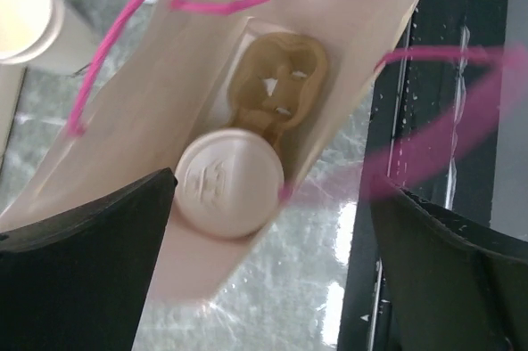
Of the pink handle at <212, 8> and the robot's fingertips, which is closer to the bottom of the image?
the robot's fingertips
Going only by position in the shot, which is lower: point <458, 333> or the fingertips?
point <458, 333>
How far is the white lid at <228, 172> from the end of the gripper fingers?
5.3 in
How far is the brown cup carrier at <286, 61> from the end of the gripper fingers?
10.9 in
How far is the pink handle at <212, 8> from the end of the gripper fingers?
3.4 in
